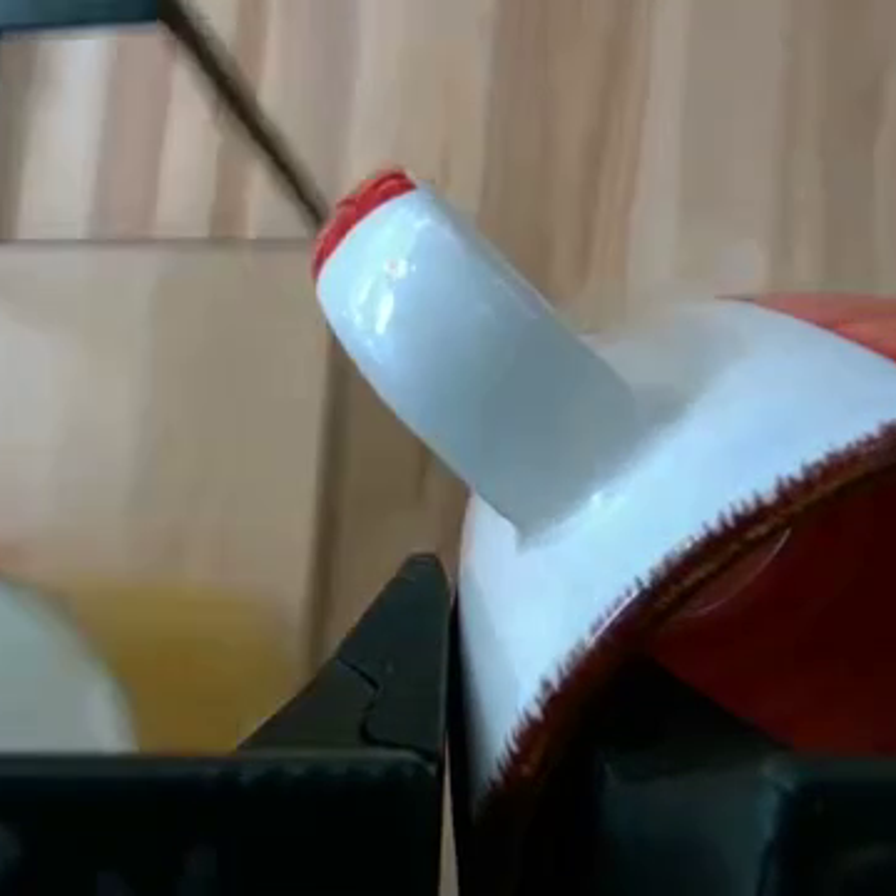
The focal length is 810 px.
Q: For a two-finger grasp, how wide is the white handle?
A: About 1.5 cm.
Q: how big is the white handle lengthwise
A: About 3.4 cm.
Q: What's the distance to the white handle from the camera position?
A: About 6.7 cm.
